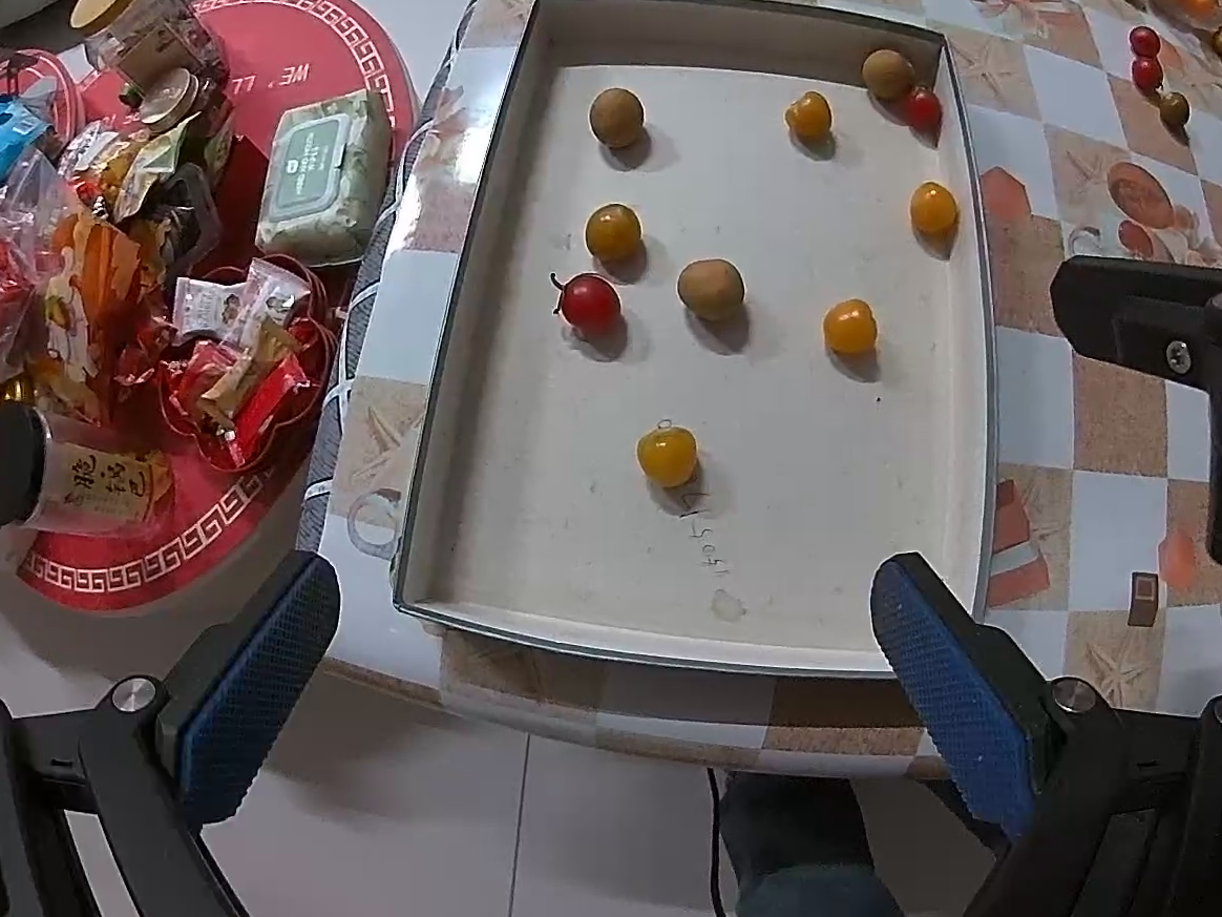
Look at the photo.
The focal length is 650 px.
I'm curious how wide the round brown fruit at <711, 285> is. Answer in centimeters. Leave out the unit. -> 2.6
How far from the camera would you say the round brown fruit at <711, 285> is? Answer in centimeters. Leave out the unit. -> 24.5
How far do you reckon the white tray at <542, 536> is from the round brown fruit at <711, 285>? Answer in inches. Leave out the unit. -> 4.6
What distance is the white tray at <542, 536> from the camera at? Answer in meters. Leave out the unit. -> 0.246
